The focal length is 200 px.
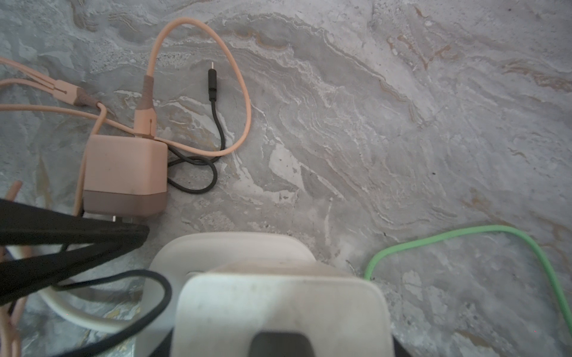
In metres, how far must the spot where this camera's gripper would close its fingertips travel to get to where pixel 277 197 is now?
0.06

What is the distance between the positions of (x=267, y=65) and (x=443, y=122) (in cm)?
14.5

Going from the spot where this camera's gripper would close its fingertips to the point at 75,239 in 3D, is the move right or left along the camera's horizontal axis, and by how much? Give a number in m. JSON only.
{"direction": "left", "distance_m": 0.086}

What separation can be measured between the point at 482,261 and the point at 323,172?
0.12 m

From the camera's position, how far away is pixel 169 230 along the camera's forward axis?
0.14 m

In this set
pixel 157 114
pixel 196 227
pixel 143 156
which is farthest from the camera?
pixel 157 114

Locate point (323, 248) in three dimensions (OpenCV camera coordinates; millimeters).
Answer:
(35, 47, 136)

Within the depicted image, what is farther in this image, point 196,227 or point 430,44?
point 430,44

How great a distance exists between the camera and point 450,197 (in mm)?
141

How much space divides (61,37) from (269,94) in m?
0.20

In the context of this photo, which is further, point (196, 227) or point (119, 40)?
point (119, 40)

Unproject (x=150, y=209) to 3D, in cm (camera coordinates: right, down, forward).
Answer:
(-7.5, 2.0, 12.4)

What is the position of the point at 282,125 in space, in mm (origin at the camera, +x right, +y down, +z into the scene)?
(8, -36, 157)

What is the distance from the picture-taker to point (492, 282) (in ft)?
0.42

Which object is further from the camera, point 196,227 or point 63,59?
point 63,59

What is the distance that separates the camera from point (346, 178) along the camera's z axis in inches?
5.76

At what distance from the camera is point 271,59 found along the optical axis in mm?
171

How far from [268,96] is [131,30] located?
142 millimetres

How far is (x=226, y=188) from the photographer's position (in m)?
0.15

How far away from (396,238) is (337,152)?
0.07m

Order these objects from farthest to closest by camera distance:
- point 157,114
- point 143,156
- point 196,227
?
point 157,114, point 196,227, point 143,156

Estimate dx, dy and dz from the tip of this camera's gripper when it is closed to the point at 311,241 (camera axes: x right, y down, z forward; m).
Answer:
(0.028, -0.007, 0.043)

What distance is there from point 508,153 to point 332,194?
0.13 meters

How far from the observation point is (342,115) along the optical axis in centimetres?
15.7

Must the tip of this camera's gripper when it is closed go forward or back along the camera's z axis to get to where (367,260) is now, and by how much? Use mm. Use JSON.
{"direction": "forward", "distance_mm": 40}

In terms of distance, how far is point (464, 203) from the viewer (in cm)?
13.9

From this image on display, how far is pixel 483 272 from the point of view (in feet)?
0.43
